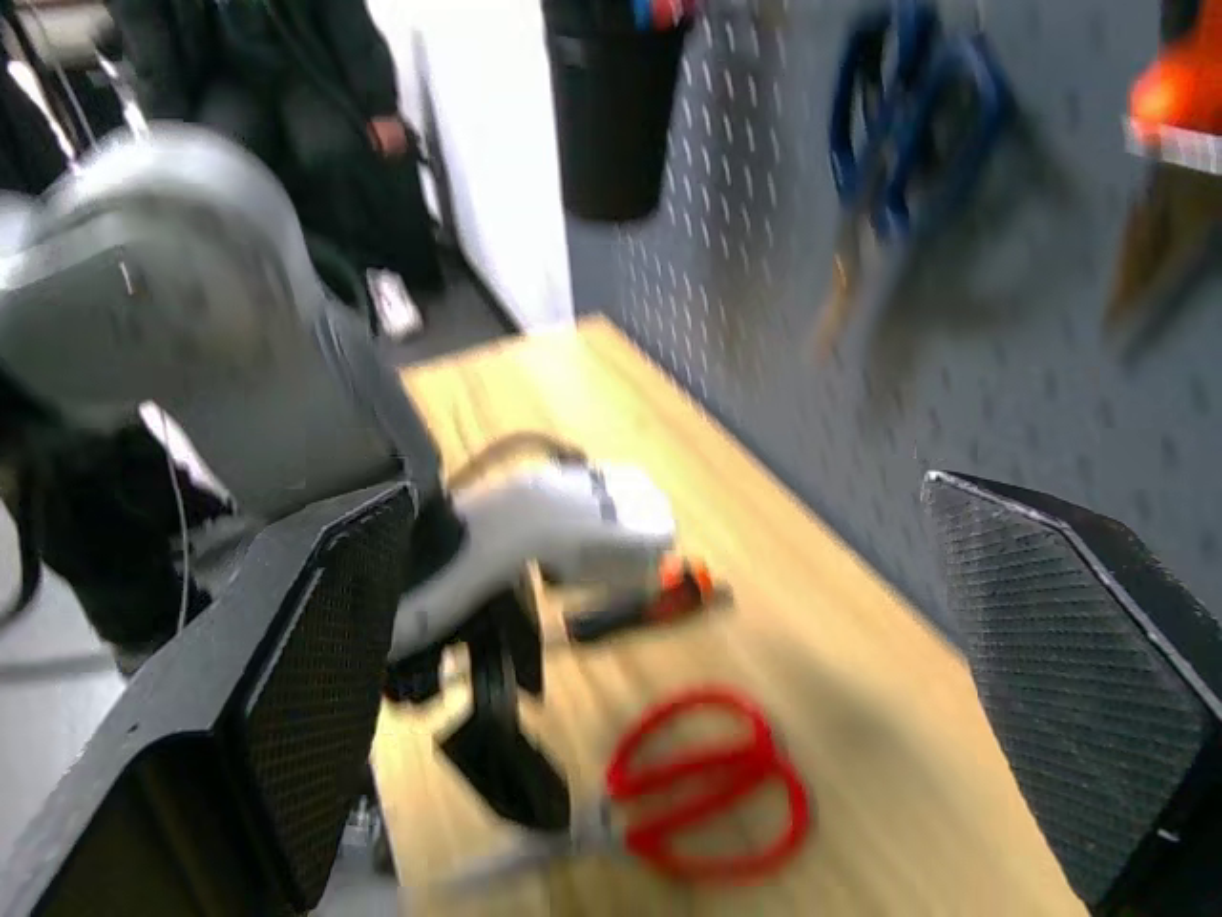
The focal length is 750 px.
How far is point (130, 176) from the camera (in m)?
0.178
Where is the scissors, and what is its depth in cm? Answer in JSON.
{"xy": [905, 96], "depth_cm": 27.8}
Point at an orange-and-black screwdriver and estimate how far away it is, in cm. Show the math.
Position in the image: (684, 591)
Opposite edges: (569, 640), (708, 571)
Size in the image = √((708 − 569)² + (640 − 571)²) = 155 px
True size ≈ 9.0 cm
Distance = focal length × true size / size in the image = 750 × 9.0 / 155 = 43.5 cm
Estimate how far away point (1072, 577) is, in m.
0.072
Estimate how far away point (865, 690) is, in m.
0.376
